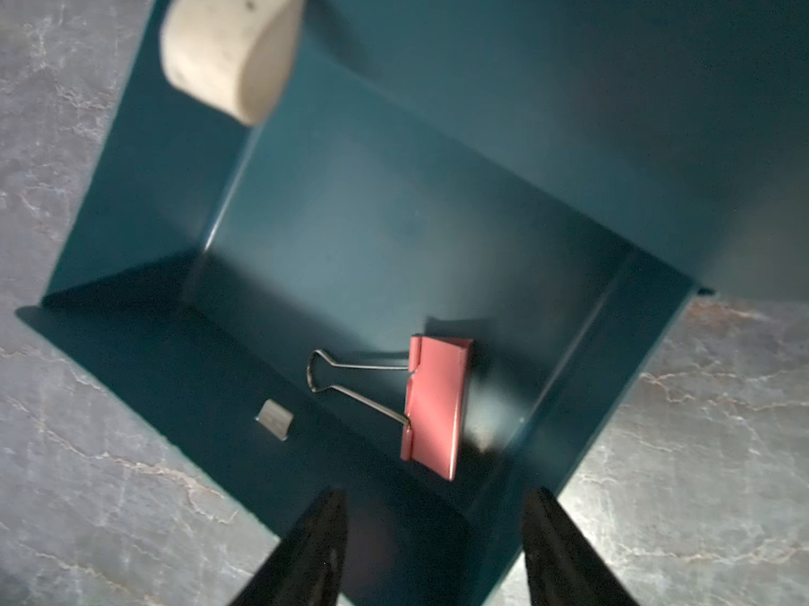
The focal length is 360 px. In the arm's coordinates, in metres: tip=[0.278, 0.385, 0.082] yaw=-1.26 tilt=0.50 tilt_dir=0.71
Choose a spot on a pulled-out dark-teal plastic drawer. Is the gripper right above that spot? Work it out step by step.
Pulled-out dark-teal plastic drawer: at (333, 230)
Spot straight below the gripper: (458, 440)
Error right in the picture ≈ -0.063 m
Error up in the picture ≈ 0.083 m
Picture right, in the arm's axes = (cos(yaw), sin(yaw)) = (cos(-1.26), sin(-1.26)) = (0.306, -0.952)
Picture up, in the arm's axes = (-sin(yaw), cos(yaw)) = (0.952, 0.306)
Move = error right × picture right + error up × picture up = -0.063 × (0.306, -0.952) + 0.083 × (0.952, 0.306) = (0.060, 0.085) m
Target = tip + move = (0.278, 0.385) + (0.060, 0.085) = (0.338, 0.470) m
Length of the move = √(0.060² + 0.085²) = 0.104 m
Lined up (within 0.02 m)? 0.104 ≥ 0.02, so no
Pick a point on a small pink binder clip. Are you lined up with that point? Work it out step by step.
Small pink binder clip: at (437, 365)
Spot straight below the gripper: (458, 440)
Error right in the picture ≈ -0.009 m
Error up in the picture ≈ 0.028 m
Picture right, in the arm's axes = (cos(yaw), sin(yaw)) = (cos(-1.26), sin(-1.26)) = (0.306, -0.952)
Picture up, in the arm's axes = (-sin(yaw), cos(yaw)) = (0.952, 0.306)
Move = error right × picture right + error up × picture up = -0.009 × (0.306, -0.952) + 0.028 × (0.952, 0.306) = (0.024, 0.017) m
Target = tip + move = (0.278, 0.385) + (0.024, 0.017) = (0.302, 0.402) m
Length of the move = √(0.024² + 0.017²) = 0.029 m
Lined up (within 0.02 m)? 0.029 ≥ 0.02, so no
